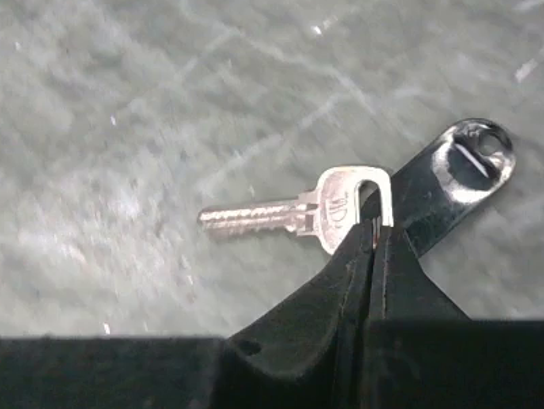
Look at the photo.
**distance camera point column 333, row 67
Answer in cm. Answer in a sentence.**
Point column 333, row 67 appears at a camera distance of 16.2 centimetres.

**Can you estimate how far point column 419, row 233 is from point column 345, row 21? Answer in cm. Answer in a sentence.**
The segment joining point column 345, row 21 and point column 419, row 233 has a length of 6.2 centimetres.

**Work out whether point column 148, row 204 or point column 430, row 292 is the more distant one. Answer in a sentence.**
Of point column 148, row 204 and point column 430, row 292, the one farther from the camera is point column 148, row 204.

